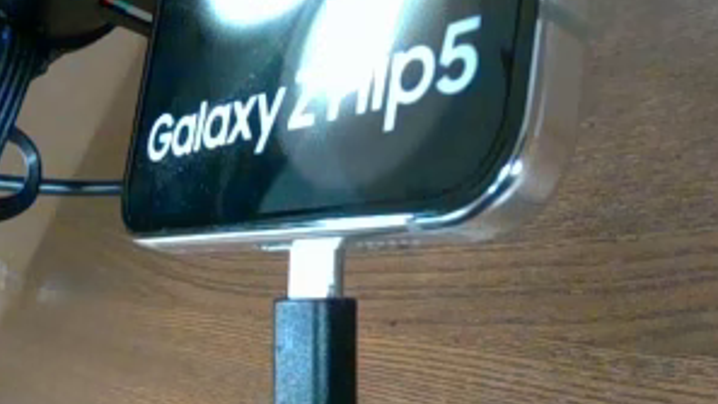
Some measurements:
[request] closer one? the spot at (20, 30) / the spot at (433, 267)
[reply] The spot at (20, 30)
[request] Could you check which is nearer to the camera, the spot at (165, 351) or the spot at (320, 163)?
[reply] The spot at (320, 163)
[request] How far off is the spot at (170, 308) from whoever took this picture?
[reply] Approx. 44.9 cm
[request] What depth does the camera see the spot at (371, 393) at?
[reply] Approx. 28.8 cm
